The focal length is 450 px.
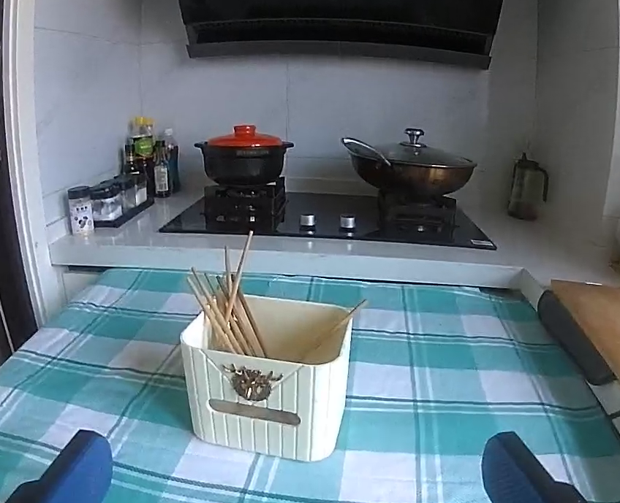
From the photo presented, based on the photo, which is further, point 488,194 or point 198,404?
point 488,194

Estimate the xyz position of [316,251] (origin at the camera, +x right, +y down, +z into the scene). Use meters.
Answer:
(0.014, 0.000, 0.898)

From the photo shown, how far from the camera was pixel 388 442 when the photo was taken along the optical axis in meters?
0.47

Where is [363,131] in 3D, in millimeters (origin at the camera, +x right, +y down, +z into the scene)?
(167, -376, 1357)

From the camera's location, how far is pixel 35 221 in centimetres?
85.4

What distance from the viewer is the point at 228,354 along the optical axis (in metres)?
0.41

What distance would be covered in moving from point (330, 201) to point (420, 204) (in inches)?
11.95

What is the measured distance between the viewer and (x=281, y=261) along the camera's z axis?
0.89 m

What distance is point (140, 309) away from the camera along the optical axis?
29.57 inches

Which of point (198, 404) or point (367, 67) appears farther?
point (367, 67)

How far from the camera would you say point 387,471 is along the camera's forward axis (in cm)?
42.2

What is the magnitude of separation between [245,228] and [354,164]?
323 mm

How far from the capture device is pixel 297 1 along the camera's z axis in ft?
3.59

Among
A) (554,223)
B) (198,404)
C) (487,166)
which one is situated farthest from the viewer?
(487,166)

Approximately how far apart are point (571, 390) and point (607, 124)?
662mm

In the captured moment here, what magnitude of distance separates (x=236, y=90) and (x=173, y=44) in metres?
0.27

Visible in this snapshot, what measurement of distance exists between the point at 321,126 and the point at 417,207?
467mm

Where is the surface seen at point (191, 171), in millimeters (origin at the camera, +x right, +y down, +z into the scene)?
(-388, -268, 1436)

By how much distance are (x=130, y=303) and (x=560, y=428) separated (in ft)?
2.37

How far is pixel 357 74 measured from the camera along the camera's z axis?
1.30 metres

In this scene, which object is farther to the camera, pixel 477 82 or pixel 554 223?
pixel 477 82

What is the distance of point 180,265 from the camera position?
903 mm

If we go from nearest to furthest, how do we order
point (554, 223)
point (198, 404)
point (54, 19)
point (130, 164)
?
1. point (198, 404)
2. point (54, 19)
3. point (554, 223)
4. point (130, 164)
